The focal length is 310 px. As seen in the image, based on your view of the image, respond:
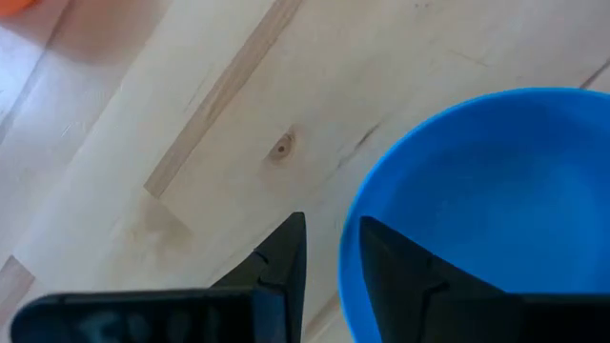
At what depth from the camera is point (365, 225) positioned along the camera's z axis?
0.097 meters

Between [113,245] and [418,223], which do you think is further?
[113,245]

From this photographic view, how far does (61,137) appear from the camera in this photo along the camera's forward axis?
17.6 cm

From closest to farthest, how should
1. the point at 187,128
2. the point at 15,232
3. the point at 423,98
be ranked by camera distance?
the point at 423,98 → the point at 187,128 → the point at 15,232

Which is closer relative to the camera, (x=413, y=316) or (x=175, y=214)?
(x=413, y=316)

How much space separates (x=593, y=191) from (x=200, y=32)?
19.3 cm

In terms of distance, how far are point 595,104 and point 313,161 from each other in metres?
0.112

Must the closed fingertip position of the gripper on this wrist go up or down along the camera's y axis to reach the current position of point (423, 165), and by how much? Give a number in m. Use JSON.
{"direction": "up", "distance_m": 0.023}

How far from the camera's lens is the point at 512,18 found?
0.131m

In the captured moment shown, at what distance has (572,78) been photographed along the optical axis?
0.426 ft

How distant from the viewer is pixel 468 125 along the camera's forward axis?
0.127 meters

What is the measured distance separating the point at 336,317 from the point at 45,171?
0.188 m

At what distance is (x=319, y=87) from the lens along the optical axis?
148mm

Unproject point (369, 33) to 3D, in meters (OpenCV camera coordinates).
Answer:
(0.029, -0.065, 0.142)

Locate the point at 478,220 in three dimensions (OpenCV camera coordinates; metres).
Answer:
(0.078, 0.021, 0.140)

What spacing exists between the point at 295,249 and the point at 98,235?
0.157 meters

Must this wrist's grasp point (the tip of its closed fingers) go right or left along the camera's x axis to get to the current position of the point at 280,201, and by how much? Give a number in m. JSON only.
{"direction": "left", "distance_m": 0.024}

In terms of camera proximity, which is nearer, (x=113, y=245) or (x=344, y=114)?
(x=344, y=114)

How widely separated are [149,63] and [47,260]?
0.450 feet

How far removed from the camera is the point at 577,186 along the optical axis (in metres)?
0.130

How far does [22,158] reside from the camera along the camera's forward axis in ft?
0.599

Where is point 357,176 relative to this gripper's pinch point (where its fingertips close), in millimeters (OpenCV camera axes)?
(14, -18, 40)

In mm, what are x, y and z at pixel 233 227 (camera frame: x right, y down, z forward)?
(-39, 28, 164)

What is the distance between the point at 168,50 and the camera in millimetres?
160

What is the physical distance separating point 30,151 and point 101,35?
8.2cm

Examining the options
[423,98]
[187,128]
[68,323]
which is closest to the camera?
[68,323]

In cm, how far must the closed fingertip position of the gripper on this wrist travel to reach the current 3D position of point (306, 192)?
4.8
